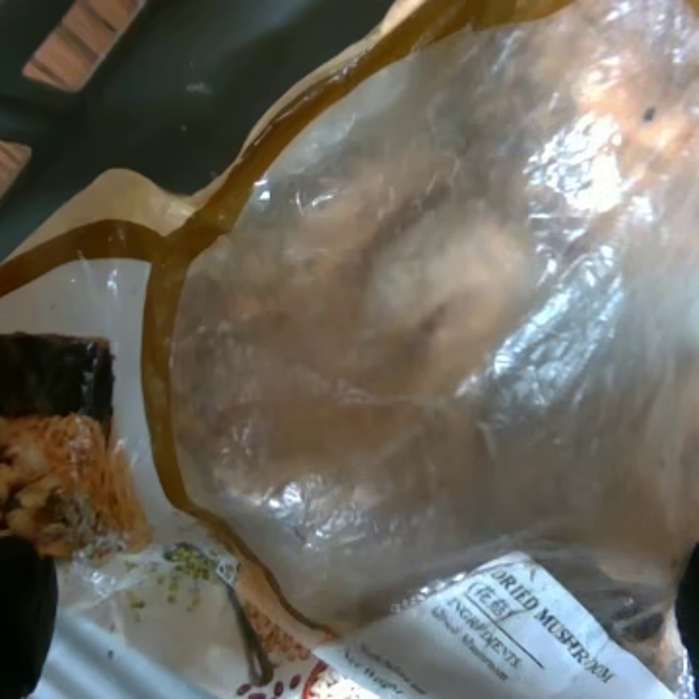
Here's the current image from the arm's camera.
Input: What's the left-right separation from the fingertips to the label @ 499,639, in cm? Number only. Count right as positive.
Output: 2.4
